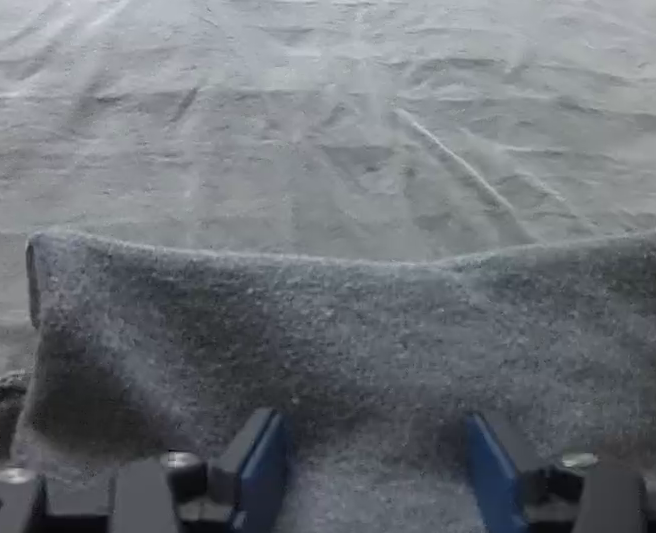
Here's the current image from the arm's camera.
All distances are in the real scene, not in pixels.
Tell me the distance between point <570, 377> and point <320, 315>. Approx. 6.3 cm.
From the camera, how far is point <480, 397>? Approx. 16.9 cm.
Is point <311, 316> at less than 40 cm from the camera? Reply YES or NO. YES.
